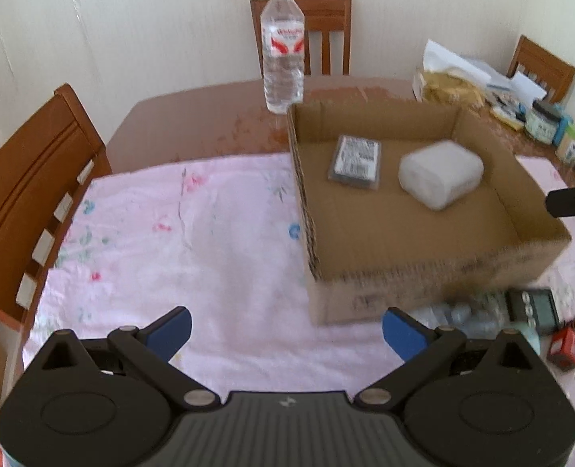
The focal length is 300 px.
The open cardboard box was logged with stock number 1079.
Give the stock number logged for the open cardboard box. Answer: The open cardboard box's stock number is 1079.
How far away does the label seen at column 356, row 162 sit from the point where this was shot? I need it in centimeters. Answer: 32.6 cm
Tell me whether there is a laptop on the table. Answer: No, there is no laptop on the table.
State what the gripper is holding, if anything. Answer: Nothing
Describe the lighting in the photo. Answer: Bright and fairly even
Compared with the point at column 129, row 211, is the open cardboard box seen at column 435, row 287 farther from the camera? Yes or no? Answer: no
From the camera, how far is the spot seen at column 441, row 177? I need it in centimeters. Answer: 26.5 cm
